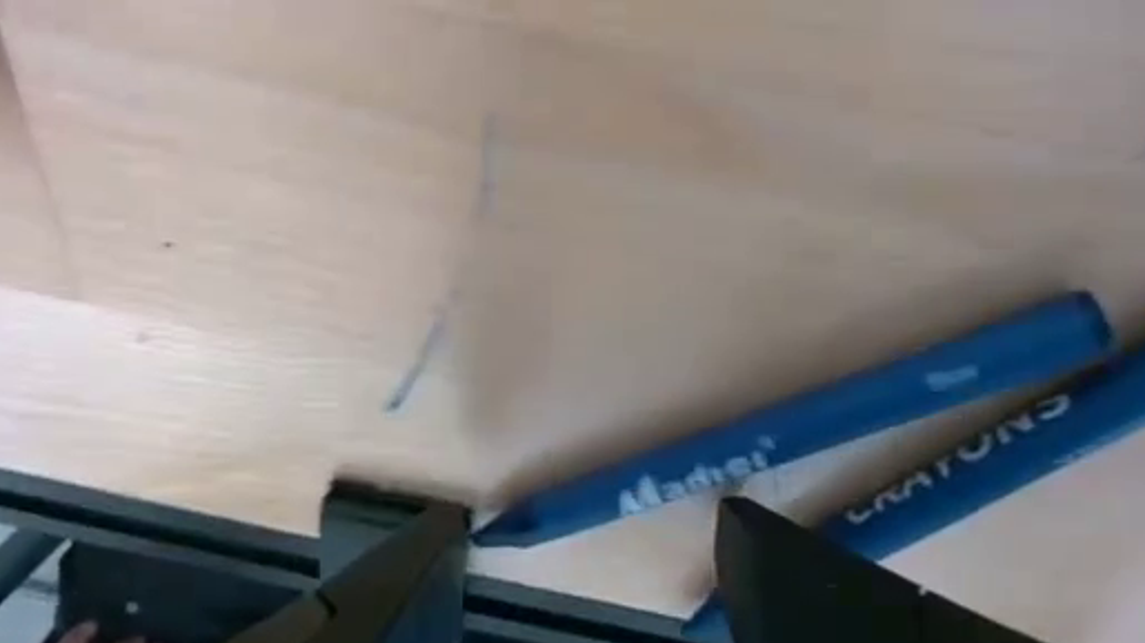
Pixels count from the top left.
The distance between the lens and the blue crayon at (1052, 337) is 8 centimeters.
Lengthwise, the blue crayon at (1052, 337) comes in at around 8 centimeters.
